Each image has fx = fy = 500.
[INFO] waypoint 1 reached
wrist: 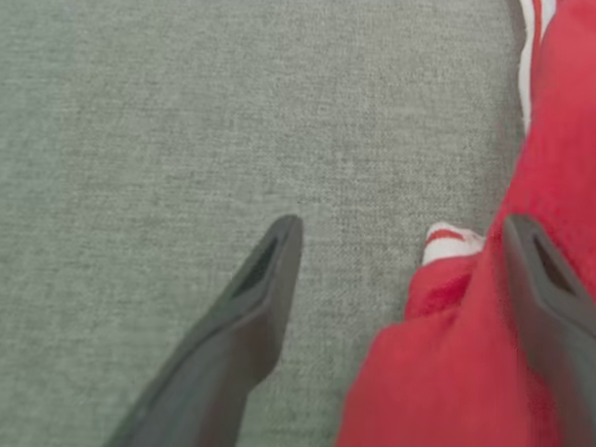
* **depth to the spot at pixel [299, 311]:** 0.12 m
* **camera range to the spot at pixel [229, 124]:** 0.15 m
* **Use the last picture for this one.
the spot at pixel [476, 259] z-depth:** 0.11 m
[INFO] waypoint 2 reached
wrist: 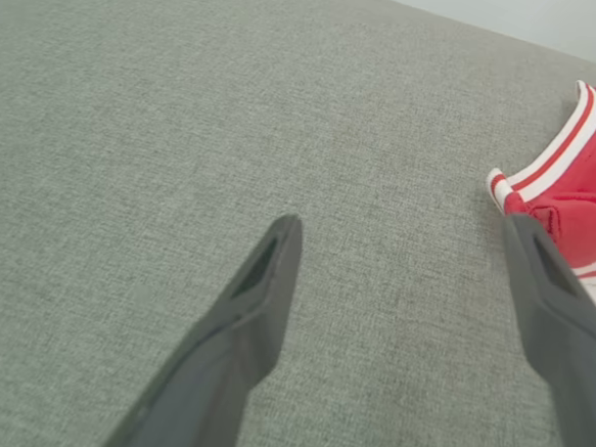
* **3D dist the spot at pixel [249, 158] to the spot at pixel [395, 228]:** 0.07 m
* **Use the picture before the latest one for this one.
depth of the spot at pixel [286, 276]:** 0.09 m
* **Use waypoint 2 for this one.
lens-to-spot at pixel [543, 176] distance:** 0.21 m
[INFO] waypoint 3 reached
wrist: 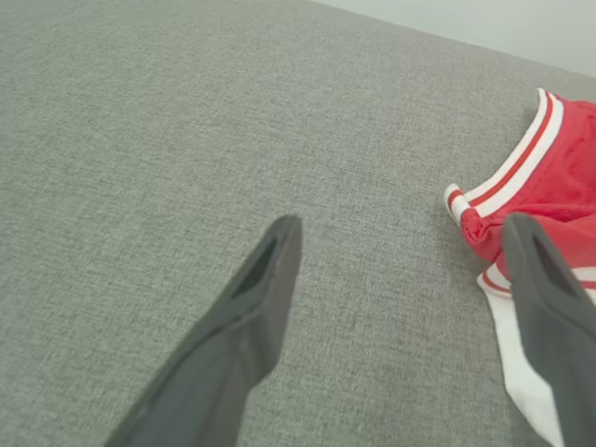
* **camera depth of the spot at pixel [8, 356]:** 0.17 m
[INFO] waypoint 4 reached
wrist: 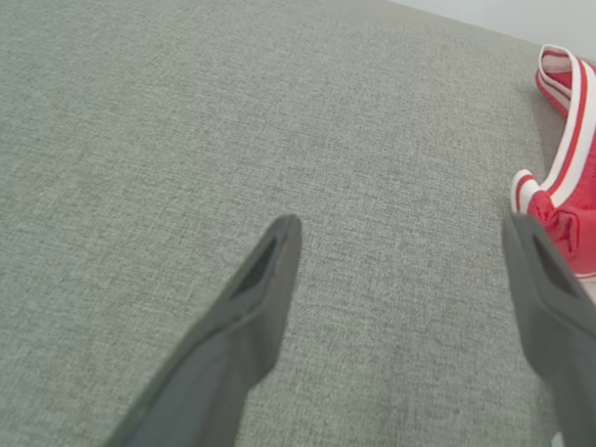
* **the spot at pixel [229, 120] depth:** 0.24 m
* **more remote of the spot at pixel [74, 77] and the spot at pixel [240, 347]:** the spot at pixel [74, 77]
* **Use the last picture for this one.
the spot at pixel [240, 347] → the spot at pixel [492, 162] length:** 0.19 m
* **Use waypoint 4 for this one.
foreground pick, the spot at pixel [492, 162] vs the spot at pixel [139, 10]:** the spot at pixel [492, 162]
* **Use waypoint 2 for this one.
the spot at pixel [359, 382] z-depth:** 0.16 m
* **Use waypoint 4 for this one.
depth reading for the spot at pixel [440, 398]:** 0.16 m
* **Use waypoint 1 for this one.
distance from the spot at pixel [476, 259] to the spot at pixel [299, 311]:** 0.04 m
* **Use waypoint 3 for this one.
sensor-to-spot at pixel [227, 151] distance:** 0.24 m
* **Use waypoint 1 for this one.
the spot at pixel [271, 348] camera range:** 0.09 m
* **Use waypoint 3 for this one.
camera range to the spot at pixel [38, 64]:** 0.30 m
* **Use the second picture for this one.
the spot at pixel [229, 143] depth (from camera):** 0.24 m
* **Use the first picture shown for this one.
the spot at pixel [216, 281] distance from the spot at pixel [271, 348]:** 0.04 m
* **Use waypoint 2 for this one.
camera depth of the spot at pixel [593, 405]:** 0.06 m
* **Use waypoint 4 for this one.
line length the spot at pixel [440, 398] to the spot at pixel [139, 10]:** 0.28 m
